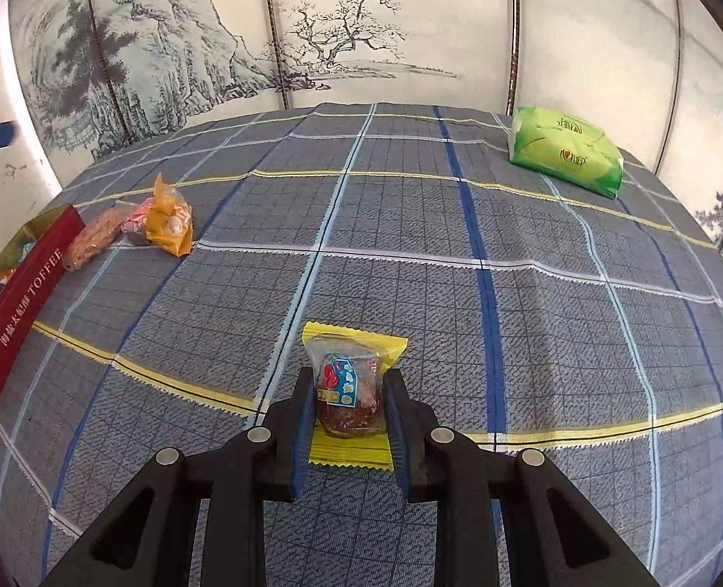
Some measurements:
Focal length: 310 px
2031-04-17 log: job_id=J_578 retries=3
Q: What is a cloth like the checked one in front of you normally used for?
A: Covering and protecting a table.
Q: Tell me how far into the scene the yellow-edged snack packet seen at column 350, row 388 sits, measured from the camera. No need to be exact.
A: 11 centimeters
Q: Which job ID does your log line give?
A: J_578
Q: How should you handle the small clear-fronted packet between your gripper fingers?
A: Grip it gently by its sides so the wrapper doesn't burst and the contents aren't crushed.
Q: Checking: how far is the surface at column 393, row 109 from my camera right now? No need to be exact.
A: 43 centimeters
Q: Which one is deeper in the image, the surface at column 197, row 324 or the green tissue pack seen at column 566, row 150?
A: the green tissue pack seen at column 566, row 150
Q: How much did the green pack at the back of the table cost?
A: I can't tell from the photo.
